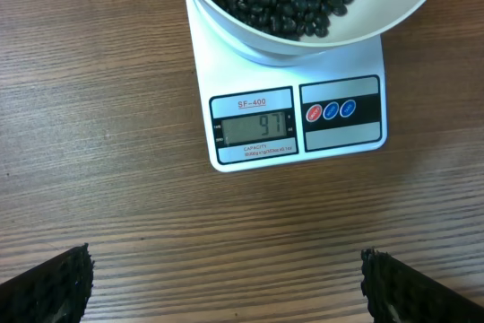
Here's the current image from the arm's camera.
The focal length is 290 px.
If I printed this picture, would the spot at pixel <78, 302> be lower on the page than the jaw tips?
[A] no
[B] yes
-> [B]
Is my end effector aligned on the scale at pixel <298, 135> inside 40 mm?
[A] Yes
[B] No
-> [B]
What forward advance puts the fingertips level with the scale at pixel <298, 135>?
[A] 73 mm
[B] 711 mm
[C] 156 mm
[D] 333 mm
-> [C]
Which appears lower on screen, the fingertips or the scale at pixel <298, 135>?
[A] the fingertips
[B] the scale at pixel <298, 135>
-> [A]
